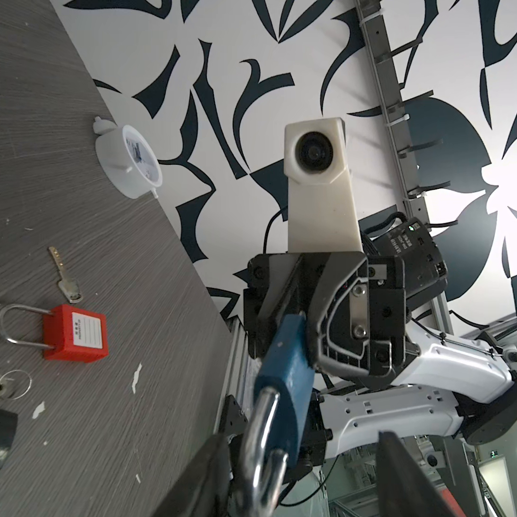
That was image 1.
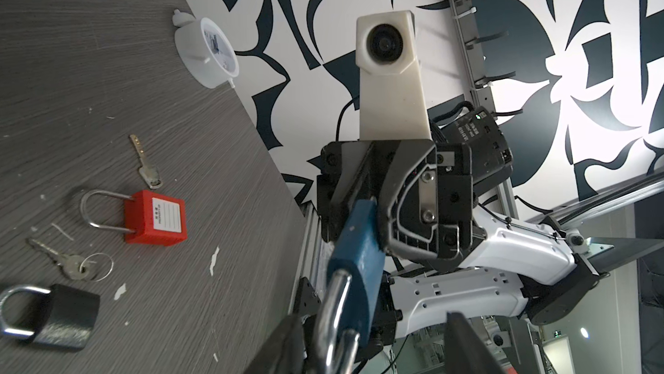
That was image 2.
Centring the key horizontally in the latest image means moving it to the right.
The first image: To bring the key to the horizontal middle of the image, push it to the right.
